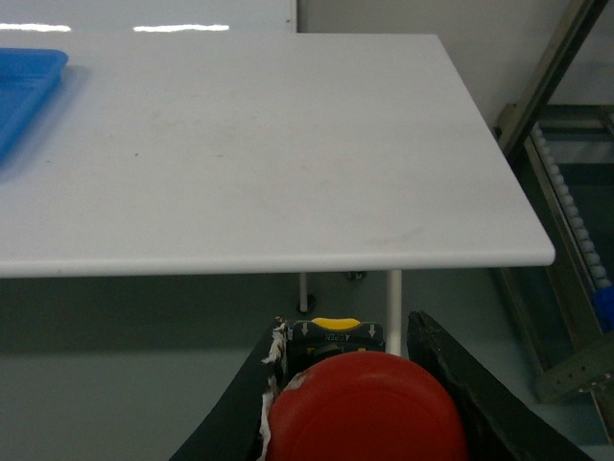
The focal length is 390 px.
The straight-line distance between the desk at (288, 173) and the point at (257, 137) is 8 cm.
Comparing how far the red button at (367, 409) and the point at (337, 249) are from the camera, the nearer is the red button at (367, 409).
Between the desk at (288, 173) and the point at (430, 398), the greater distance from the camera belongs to the desk at (288, 173).
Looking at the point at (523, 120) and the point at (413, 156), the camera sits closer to the point at (413, 156).
